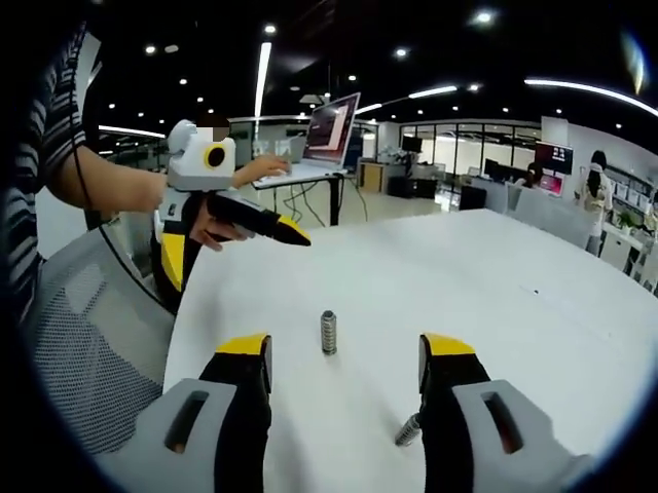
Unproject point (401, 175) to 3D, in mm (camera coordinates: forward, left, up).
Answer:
(5109, -1570, 1702)

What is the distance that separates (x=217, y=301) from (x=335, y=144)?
543mm

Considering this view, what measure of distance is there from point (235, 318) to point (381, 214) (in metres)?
3.63

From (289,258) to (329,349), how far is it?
9.94 inches

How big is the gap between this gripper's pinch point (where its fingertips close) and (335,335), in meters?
0.10

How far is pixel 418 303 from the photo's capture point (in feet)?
0.97

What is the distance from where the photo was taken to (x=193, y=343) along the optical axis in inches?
8.15

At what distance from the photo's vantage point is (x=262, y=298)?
309mm

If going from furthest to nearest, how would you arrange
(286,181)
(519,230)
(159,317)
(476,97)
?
(476,97), (519,230), (286,181), (159,317)

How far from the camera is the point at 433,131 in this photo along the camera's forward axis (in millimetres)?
5200

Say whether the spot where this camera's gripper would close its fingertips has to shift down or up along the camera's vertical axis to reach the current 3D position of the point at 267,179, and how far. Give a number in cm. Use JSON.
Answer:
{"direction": "up", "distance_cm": 23.1}

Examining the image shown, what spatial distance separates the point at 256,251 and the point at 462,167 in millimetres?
6039

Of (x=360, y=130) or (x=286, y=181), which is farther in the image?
(x=360, y=130)

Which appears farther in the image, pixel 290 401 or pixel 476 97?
pixel 476 97

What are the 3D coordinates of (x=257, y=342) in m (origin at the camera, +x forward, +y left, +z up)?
(0.094, 0.040, -0.049)

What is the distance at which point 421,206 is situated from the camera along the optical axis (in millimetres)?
4335

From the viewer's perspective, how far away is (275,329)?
0.25m

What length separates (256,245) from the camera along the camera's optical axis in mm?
490

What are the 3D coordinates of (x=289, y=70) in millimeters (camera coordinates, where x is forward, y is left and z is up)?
(3205, 967, 3401)

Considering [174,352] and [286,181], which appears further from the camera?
[286,181]

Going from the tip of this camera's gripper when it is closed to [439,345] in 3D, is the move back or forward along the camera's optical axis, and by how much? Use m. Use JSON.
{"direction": "back", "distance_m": 0.040}

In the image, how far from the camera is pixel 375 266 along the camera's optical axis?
40.6 cm

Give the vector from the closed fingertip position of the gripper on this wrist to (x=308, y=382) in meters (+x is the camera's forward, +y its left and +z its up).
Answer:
(0.055, 0.033, -0.075)

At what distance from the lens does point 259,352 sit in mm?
85

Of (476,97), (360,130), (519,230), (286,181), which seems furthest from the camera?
(360,130)

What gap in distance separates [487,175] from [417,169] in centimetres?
181.7

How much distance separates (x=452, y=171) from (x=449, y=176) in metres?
0.21
